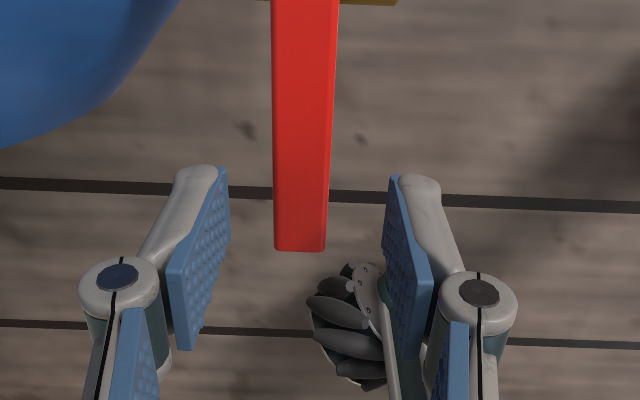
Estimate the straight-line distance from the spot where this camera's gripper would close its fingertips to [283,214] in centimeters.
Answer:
1.7

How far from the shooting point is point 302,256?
506mm

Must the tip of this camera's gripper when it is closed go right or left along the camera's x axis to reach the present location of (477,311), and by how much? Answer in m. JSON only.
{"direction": "right", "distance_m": 0.033}

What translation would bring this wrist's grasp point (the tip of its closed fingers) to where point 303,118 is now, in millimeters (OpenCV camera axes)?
(0, -30, -2)

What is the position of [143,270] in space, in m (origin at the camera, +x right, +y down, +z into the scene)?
(-0.035, 0.014, 0.103)

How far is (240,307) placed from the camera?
0.544m

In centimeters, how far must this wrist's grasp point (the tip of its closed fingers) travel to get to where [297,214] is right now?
1.6

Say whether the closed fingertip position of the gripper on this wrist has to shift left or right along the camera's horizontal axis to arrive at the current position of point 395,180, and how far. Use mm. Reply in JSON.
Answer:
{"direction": "right", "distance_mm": 24}

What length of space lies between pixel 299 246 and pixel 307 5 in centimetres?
7.0

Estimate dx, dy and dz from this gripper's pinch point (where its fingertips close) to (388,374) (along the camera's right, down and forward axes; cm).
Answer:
(5.4, 11.9, 24.7)

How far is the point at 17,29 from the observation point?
12.0 cm

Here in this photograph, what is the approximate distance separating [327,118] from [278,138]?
0.56 inches

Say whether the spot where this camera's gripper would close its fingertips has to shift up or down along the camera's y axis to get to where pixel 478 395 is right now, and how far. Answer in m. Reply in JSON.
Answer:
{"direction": "down", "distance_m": 0.022}

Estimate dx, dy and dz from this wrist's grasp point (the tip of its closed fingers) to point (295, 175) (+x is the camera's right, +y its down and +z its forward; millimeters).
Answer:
(-3, -16, 7)

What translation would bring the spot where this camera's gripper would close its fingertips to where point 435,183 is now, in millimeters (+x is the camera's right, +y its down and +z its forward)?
(34, -14, 0)

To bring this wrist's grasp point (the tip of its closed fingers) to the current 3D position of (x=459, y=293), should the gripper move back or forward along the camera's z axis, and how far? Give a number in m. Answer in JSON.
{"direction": "back", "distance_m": 0.036}

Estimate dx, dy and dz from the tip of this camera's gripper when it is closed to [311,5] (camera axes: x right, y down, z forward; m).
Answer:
(0.002, -0.054, -0.017)

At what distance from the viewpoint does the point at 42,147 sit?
1.457ft

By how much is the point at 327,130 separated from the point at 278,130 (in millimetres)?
13

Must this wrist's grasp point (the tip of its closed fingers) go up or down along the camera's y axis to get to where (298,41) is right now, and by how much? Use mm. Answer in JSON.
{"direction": "up", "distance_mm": 47}
